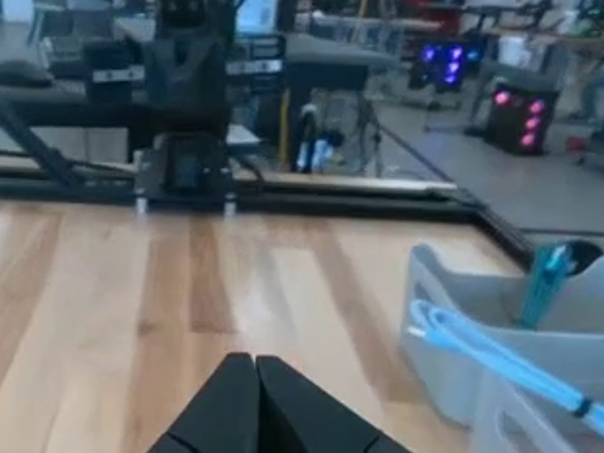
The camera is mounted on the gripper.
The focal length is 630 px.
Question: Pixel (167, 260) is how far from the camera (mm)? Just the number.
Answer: 612

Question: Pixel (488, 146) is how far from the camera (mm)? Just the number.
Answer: 5051

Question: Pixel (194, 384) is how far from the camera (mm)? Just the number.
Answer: 431

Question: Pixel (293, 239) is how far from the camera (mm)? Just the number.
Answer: 709

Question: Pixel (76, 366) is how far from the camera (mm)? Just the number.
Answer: 427

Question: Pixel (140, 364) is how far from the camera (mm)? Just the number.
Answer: 442

